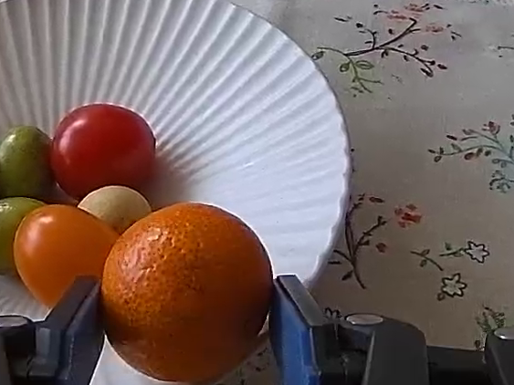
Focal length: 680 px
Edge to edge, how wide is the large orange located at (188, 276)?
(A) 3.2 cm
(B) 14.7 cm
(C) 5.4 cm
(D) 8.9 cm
(A)
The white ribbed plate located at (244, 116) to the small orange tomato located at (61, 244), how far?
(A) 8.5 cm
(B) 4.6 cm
(A)
